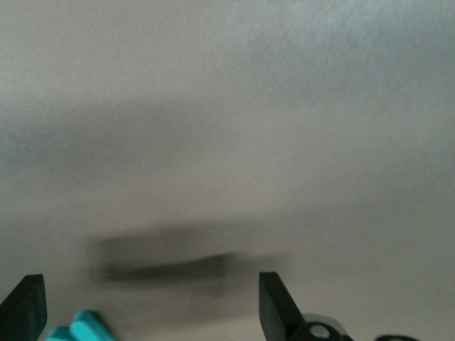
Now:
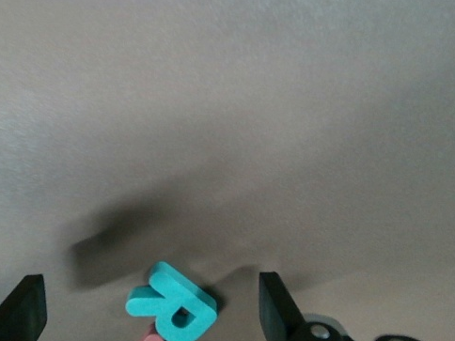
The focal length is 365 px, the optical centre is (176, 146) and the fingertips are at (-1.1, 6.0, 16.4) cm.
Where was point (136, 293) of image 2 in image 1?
[56, 334]
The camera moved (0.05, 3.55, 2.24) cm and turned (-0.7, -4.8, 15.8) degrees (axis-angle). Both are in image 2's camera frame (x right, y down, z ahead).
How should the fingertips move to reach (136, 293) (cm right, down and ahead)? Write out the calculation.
Match in image 1: (56, 334)
Lens distortion: small
Without the rotation = (56, 334) rotated by (0.7, 4.8, -15.8) degrees = (143, 346)
Parallax in y = 346 - 293 = 53 px
Pixels from centre = 346 - 146 = 200 px
Depth = (focal length × move down - pixels from centre × move ahead) / parallax = (365 × 3.55 - 200 × 2.24) / 53 = (1295.75 - 448) / 53 = 847.75 / 53 = 16.0 cm
Right of the camera = (x - centre x) × depth / focal length = (136 - 176) × 16.0 / 365 = -1.8 cm
Down from the camera = (y - centre y) × depth / focal length = (293 - 146) × 16.0 / 365 = 6.4 cm
Offset = (right, down, depth) - fingertips = (-1.8, 6.4, 16.0) - (-1.1, 6.0, 16.4) = (-0.7, 0.4, -0.4) cm
Is that point where the fingertips would close? yes
